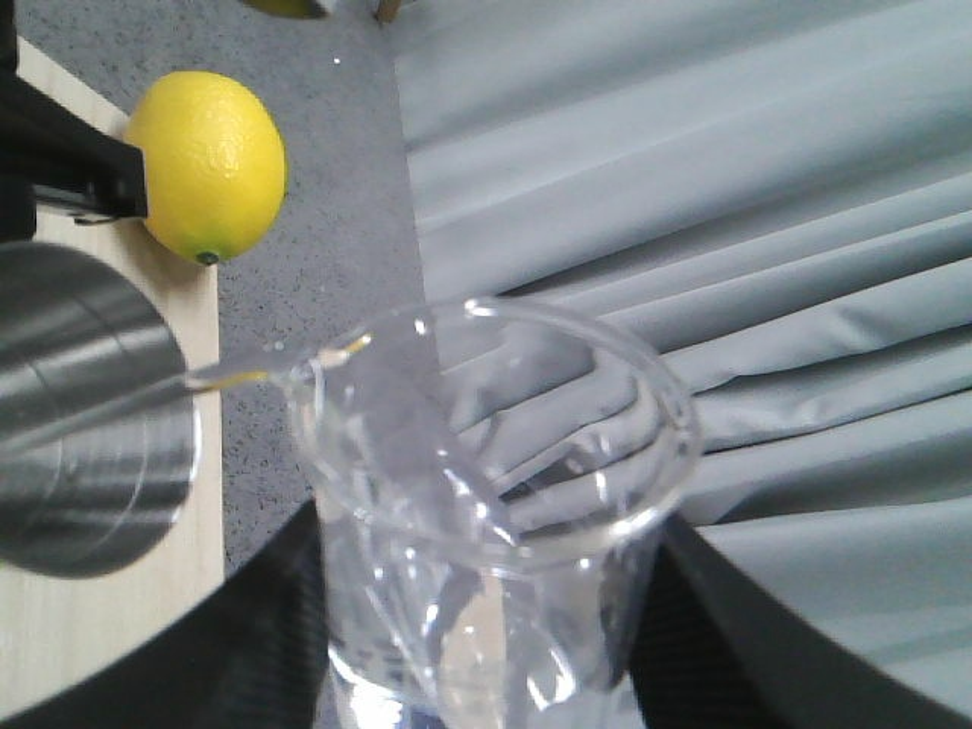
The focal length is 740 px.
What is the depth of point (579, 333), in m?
0.108
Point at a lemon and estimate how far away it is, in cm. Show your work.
Position in the image: (210, 143)
Edges: (188, 71), (231, 256)
Apparent size = sqrt((231 - 188)^2 + (256 - 71)^2) = 190 px
Actual size ≈ 7.7 cm
Depth = focal length * actual size / apparent size = 740 * 7.7 / 190 = 30.0 cm
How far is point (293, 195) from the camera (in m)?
0.510
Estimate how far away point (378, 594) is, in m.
0.090
